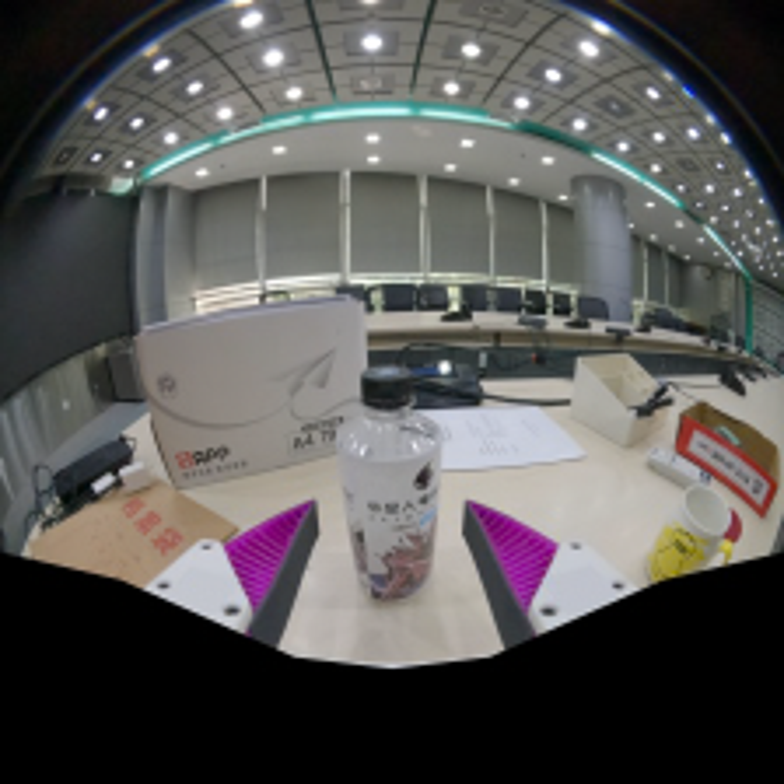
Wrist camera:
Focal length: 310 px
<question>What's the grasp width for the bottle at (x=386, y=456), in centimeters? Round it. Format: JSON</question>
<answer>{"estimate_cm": 6}</answer>
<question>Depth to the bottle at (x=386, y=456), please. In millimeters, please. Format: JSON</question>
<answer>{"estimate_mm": 165}</answer>
